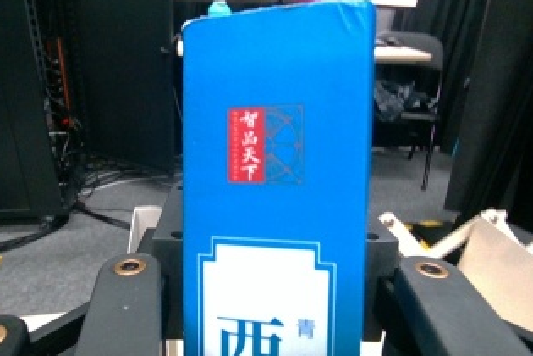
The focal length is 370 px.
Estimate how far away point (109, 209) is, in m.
1.69
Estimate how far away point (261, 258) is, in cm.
7.0
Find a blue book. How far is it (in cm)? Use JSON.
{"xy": [280, 60], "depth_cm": 6.4}
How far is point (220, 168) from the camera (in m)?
0.07
